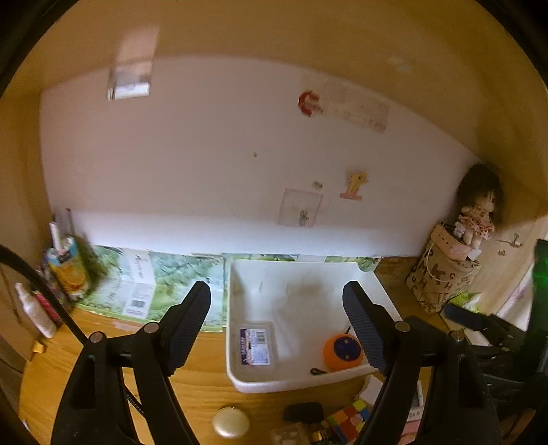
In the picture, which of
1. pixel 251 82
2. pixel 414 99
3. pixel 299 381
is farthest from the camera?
pixel 414 99

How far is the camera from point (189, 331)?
0.081 meters

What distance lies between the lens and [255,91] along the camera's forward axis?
0.839ft

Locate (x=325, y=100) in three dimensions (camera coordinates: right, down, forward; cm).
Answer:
(7.9, -19.7, 27.4)

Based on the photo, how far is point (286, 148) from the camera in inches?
12.15

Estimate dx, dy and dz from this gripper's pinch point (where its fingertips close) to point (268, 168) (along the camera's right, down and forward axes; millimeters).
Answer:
(-10, -130, 191)

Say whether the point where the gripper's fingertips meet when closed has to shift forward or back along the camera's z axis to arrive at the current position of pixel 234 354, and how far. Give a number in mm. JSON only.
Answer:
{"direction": "forward", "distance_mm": 142}

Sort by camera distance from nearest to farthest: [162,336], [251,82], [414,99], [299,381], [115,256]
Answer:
1. [162,336]
2. [299,381]
3. [251,82]
4. [414,99]
5. [115,256]

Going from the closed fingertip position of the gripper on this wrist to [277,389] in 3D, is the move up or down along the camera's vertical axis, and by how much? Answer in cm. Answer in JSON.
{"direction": "down", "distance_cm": 20.5}

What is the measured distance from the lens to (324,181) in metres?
0.348

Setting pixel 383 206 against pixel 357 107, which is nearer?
pixel 357 107

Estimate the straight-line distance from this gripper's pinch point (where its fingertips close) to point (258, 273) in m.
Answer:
0.303

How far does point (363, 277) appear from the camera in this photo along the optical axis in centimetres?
45.8

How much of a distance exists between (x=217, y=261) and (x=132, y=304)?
215 mm

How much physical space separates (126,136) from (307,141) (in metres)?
0.292

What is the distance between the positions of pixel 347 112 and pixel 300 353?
1.388 feet

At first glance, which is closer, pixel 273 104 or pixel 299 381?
pixel 299 381

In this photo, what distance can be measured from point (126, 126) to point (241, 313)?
1.312 ft

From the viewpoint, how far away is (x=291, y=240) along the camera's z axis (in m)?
0.401

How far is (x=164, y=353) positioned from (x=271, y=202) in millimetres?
309

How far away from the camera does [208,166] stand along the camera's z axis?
11.99 inches

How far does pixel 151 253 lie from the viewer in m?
0.365

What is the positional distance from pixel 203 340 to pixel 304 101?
1.418ft

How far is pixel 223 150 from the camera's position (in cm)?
29.5

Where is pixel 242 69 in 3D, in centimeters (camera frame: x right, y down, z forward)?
(-4.5, -22.6, 23.4)

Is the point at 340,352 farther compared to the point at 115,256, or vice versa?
the point at 115,256

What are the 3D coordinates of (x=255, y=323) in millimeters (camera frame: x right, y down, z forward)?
(-36, 184, 379)
